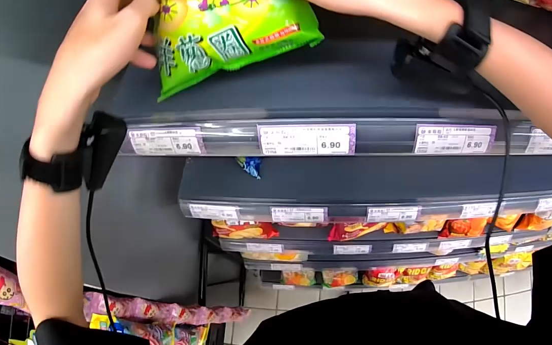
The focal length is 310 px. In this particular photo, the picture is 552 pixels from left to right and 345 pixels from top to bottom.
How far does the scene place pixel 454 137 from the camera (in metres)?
0.293

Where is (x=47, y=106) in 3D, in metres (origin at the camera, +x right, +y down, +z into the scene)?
(-0.162, -0.044, 0.175)

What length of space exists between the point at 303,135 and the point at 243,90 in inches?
3.05

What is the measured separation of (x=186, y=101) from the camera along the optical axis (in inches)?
12.92

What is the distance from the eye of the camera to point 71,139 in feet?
0.633

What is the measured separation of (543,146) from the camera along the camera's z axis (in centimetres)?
27.8

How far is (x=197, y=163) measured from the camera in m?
0.587

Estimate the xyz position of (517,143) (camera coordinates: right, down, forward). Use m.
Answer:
(0.288, -0.029, 0.288)

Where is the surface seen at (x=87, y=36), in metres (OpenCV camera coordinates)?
(-0.131, -0.092, 0.173)

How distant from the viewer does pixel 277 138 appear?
32.6cm

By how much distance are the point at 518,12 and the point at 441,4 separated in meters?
0.432

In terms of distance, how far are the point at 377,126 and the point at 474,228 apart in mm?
583

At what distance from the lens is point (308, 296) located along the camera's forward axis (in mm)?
1428

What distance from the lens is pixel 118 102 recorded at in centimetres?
35.7

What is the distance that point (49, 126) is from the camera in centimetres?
17.7
